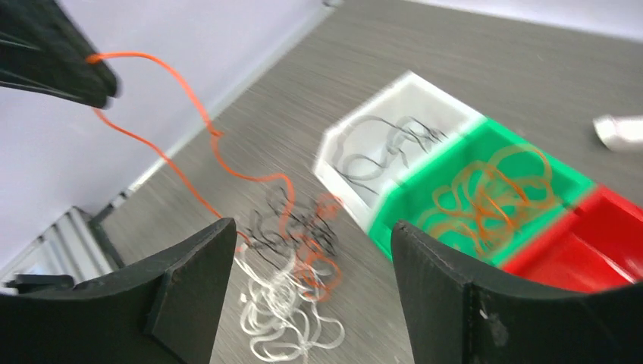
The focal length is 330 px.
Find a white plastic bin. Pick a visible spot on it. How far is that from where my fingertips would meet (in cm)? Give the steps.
Where the fingertips would meet: at (310, 226), depth ≈ 14.9 cm
White plastic bin: at (412, 104), depth ≈ 44.9 cm
Ahead = object depth - fingertip depth = 44.9 - 14.9 = 30.0 cm
Right of the fingertips ≈ 13.3 cm
Down from the fingertips ≈ -13.0 cm
Distance = √(ahead² + right² + down²) = √(30.0² + 13.3² + (-13.0)²) = 35.3 cm
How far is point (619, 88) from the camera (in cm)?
41.5
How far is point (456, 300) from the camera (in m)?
0.081
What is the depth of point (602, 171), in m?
0.368
